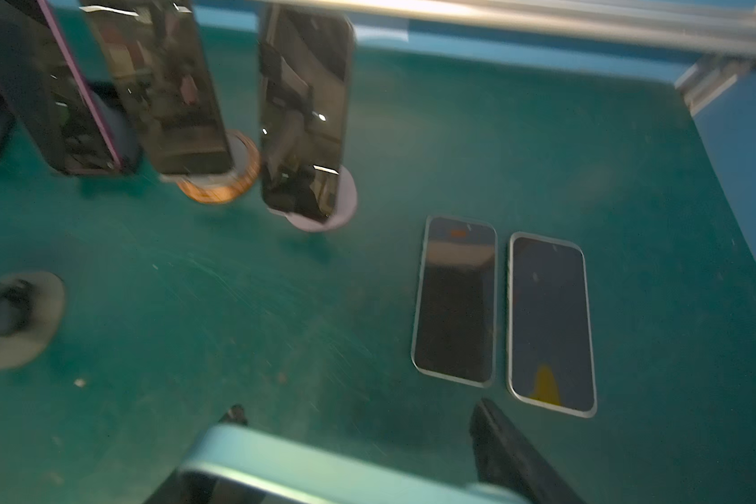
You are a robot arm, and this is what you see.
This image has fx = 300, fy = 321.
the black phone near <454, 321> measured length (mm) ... 150
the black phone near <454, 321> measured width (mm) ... 73
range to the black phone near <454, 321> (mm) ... 278
